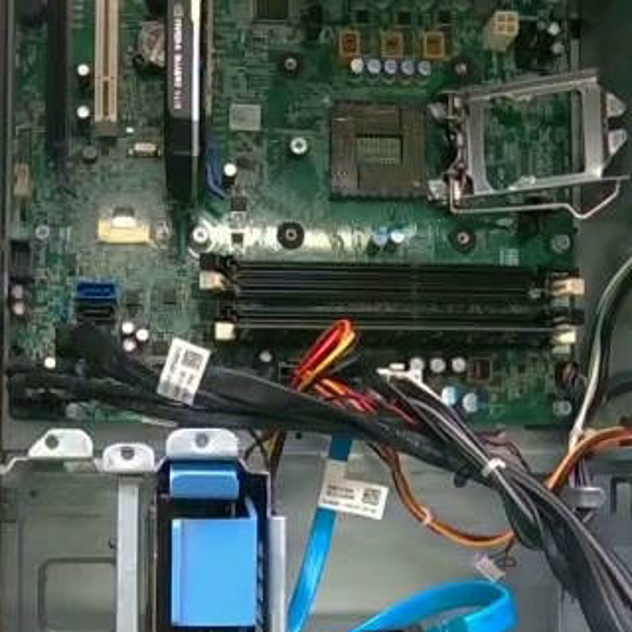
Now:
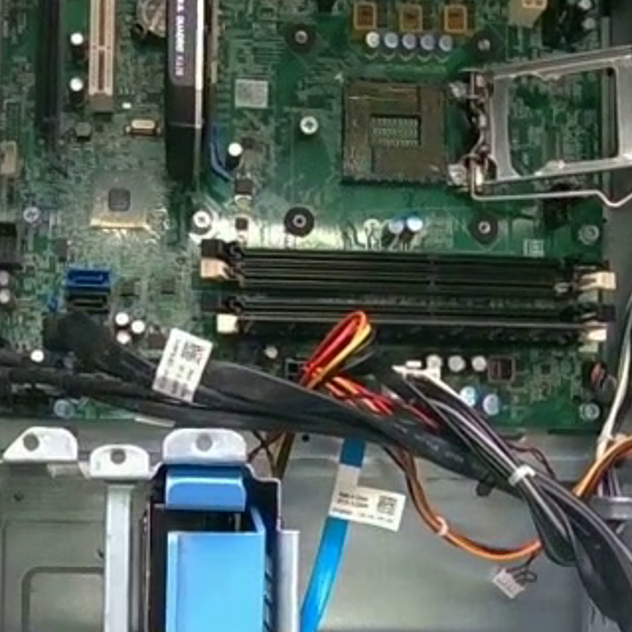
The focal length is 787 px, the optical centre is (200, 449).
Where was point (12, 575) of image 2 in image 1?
[29, 565]
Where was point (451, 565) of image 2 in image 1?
[433, 551]
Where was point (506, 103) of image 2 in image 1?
[482, 123]
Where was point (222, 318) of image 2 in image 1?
[219, 327]
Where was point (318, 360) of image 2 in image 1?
[308, 364]
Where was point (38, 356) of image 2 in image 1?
[51, 363]
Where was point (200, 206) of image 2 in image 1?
[199, 222]
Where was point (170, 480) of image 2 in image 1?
[173, 474]
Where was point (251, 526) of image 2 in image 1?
[245, 513]
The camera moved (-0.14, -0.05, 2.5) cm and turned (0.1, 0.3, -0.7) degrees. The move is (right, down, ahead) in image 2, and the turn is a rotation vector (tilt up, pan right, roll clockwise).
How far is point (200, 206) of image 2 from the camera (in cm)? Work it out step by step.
Match in image 1: (199, 222)
Lens distortion: small
With the camera's turn undone = (199, 222) rotated by (-0.1, -0.3, 0.7) degrees = (198, 223)
Disparity in y = 223 − 206 = 17 px
Pixels from centre = 223 − 449 = -226 px
Depth = (focal length × move down − pixels from centre × move ahead) ÷ disparity = (787 × (-0.05) − (-226) × 2.5) ÷ 17 = (-39.35 − (-565)) ÷ 17 = 525.65 ÷ 17 = 30.9 cm
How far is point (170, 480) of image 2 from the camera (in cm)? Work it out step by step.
Match in image 1: (173, 474)
Lens distortion: small
With the camera's turn undone = (173, 474) rotated by (-0.1, -0.3, 0.7) degrees = (169, 475)
Disparity in y = 475 − 480 = -5 px, too small to triangulate
Depth ≈ 16.4 cm
